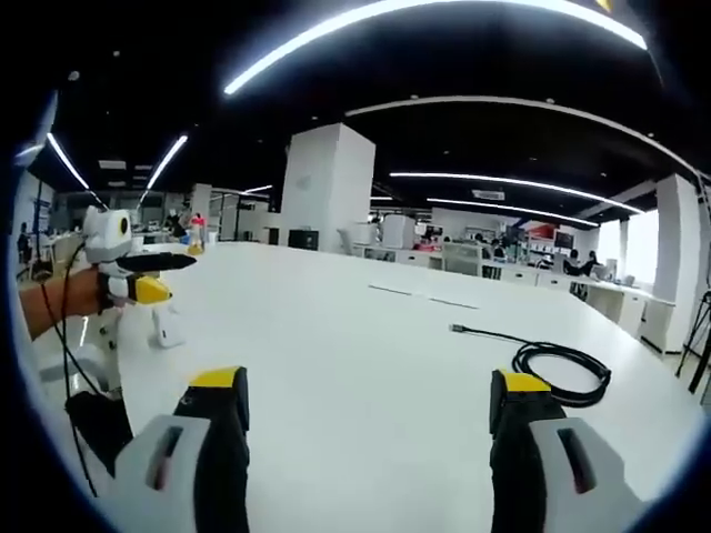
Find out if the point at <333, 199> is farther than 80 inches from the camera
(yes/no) yes
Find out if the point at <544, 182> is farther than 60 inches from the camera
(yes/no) yes
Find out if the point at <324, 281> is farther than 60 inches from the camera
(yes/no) no
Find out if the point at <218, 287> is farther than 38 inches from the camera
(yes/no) no
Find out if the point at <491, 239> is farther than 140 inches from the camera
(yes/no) yes
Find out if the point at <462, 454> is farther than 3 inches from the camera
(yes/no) yes
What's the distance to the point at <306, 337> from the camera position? 11.2 inches
